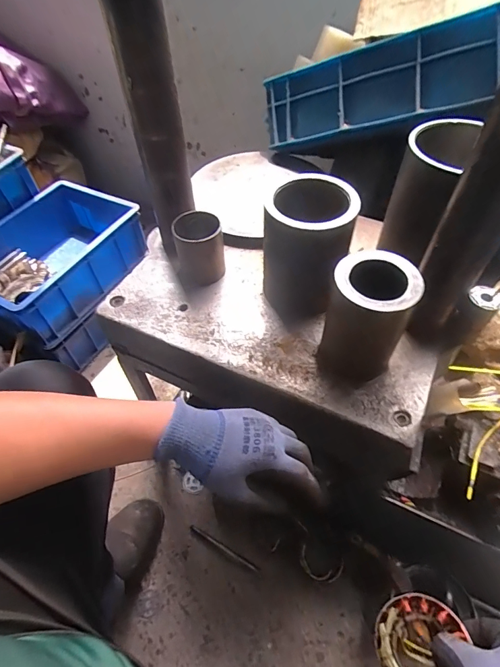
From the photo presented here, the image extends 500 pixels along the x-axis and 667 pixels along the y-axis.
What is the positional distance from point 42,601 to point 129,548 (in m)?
0.344

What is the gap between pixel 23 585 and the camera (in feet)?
1.244

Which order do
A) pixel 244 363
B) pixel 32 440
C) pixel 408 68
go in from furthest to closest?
1. pixel 408 68
2. pixel 244 363
3. pixel 32 440

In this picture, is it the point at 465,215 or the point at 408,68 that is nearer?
the point at 465,215

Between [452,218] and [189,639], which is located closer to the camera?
[452,218]

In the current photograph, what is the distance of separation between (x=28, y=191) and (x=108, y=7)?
81.8cm

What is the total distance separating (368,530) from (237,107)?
3.447 feet

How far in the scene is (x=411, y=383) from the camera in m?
0.470

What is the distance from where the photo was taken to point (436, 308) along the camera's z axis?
18.60 inches

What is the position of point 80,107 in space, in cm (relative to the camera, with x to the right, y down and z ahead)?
(-58.9, -78.6, 132.3)

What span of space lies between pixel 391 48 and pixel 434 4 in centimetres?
7.6

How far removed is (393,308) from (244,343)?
208mm

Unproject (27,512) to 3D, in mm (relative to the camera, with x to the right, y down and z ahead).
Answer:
(-229, 184, 391)

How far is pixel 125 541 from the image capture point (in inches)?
28.14

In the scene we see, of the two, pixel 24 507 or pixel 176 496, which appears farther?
pixel 176 496

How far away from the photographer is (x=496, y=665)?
0.306 m

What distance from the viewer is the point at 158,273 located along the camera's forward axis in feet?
1.975

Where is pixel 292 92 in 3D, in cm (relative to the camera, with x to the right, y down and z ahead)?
(7.8, -43.7, 69.1)

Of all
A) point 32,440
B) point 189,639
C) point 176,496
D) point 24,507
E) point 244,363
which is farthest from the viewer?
point 176,496

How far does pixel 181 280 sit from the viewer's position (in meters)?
0.587

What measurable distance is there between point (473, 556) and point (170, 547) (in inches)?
21.60

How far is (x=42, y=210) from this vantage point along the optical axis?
1.051 m

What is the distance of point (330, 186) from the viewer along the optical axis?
0.479 meters
